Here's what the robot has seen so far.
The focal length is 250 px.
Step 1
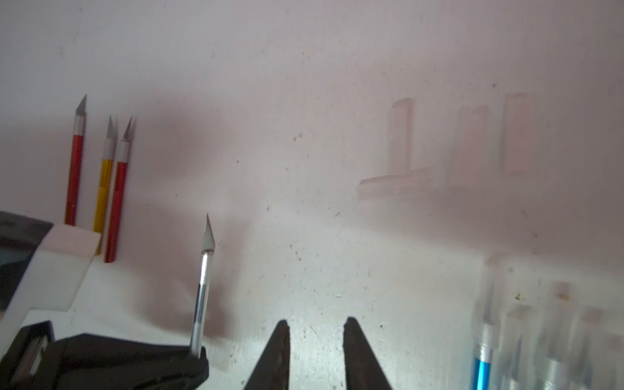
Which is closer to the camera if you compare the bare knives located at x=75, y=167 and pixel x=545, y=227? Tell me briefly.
Pixel x=545, y=227 is nearer the lens.
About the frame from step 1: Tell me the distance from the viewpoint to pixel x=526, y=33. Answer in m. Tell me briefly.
Depth: 0.147 m.
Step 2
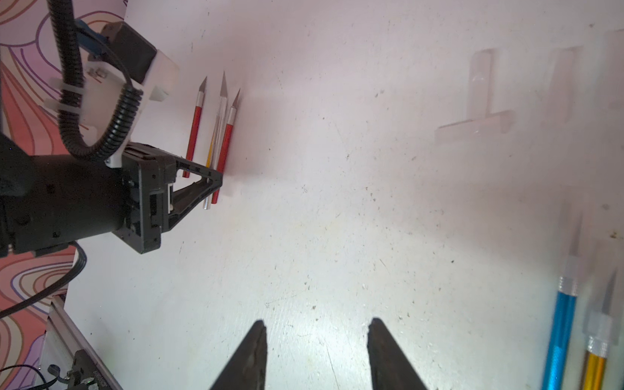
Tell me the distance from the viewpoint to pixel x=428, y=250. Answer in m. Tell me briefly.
Depth: 0.186 m.
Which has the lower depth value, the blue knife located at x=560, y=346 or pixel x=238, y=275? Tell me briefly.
The closer one is the blue knife located at x=560, y=346.
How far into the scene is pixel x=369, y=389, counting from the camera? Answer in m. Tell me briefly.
Roughly 0.198 m from the viewpoint.
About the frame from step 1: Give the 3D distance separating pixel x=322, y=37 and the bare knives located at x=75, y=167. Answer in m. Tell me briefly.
Best guess: 0.292 m.
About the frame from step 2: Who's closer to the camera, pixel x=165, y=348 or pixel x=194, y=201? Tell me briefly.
Pixel x=194, y=201 is nearer the lens.
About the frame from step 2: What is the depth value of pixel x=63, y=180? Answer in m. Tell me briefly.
Around 0.169 m.
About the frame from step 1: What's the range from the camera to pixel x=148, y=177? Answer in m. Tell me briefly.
0.249 m, roughly.
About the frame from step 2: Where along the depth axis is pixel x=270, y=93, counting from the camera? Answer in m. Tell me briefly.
0.294 m or so.
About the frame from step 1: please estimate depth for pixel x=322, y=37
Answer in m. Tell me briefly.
It's 0.193 m away.
